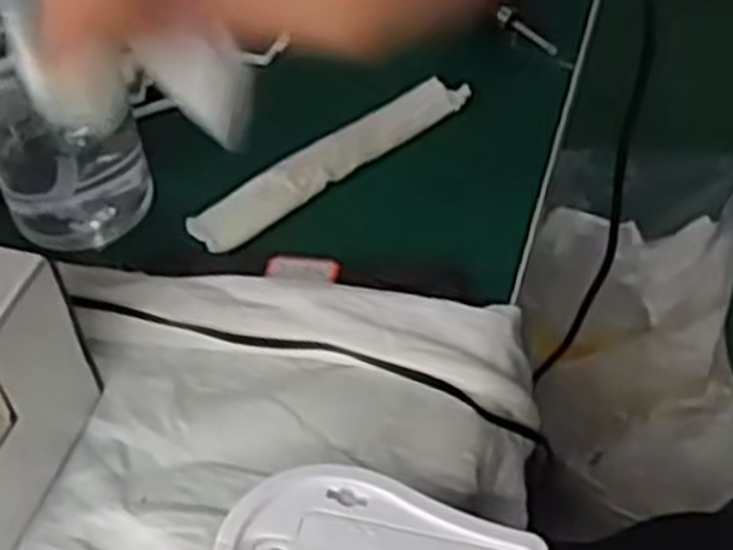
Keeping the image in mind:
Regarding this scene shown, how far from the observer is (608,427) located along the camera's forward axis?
3.013 feet

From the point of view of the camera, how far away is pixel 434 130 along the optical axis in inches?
18.36

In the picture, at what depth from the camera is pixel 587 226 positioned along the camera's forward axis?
979 mm

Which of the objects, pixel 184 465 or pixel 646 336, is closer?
pixel 184 465

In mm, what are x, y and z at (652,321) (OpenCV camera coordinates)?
(240, 39, 860)

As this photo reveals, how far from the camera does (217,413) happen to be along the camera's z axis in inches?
14.31

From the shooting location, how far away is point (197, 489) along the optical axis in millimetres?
345

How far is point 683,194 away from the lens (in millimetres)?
966

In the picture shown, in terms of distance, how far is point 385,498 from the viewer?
28.9 centimetres

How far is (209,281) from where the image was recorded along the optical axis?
0.395 meters

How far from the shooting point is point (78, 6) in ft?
0.788

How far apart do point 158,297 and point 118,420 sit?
51mm

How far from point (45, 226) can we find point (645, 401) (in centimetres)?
62.9

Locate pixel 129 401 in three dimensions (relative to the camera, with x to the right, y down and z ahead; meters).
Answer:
(-0.087, 0.046, 0.369)

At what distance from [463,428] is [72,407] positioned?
142mm

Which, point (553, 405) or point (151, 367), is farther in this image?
point (553, 405)

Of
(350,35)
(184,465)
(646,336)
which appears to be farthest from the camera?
(646,336)

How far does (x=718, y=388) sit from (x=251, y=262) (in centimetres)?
64.0

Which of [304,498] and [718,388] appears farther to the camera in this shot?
[718,388]

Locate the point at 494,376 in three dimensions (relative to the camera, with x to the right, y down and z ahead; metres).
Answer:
(0.046, 0.037, 0.370)

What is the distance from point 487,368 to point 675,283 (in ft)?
1.708

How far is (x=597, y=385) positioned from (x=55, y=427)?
62.2 cm

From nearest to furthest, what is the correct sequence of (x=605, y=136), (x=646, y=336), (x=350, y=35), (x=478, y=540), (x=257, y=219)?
(x=350, y=35), (x=478, y=540), (x=257, y=219), (x=646, y=336), (x=605, y=136)
